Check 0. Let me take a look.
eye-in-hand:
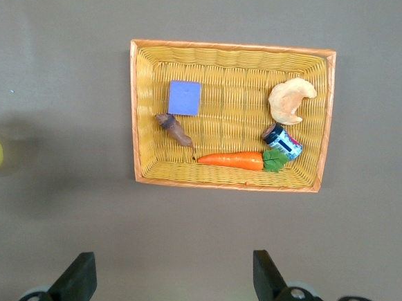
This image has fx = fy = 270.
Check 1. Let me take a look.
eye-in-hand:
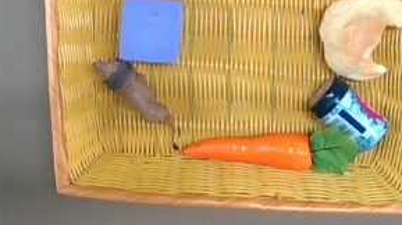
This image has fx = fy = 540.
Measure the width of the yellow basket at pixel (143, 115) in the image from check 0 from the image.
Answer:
393 mm
